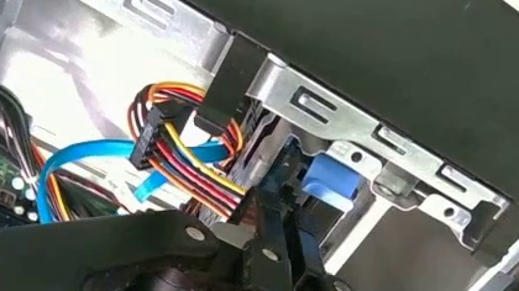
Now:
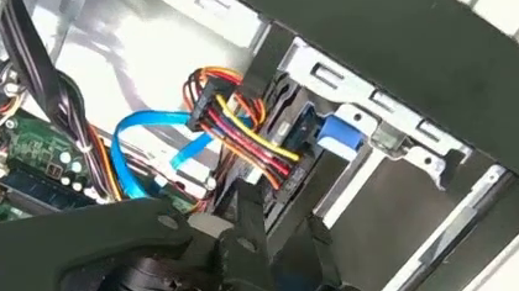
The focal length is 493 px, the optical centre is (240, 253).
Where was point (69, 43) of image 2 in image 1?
[20, 51]
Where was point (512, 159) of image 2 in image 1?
out of view
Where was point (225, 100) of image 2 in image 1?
[178, 130]
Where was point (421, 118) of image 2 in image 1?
[442, 162]
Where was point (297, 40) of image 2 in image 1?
[270, 57]
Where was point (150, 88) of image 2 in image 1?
[115, 102]
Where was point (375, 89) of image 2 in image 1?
[379, 124]
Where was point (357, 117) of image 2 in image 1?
[355, 157]
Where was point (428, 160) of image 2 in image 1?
[449, 212]
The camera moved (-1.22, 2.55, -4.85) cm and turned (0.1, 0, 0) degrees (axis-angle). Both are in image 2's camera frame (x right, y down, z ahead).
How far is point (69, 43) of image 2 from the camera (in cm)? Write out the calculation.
In image 1: (20, 51)
Lens distortion: small
Without the rotation = (20, 51) rotated by (-0.1, 0, 0) degrees = (20, 52)
Disparity in x = 20 - 69 = -49 px
Pixels from centre = 20 - 240 = -220 px
Depth = (focal length · move right - pixels from centre · move ahead) / disparity = (493 · (-1.22) - (-220) · (-4.85)) / (-49) = (-601.46 - 1067) / (-49) = -1668.46 / (-49) = 34.1 cm
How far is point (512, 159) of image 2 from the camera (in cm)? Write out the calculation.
In image 1: out of view, so can't triangulate
Depth ≈ 18.4 cm
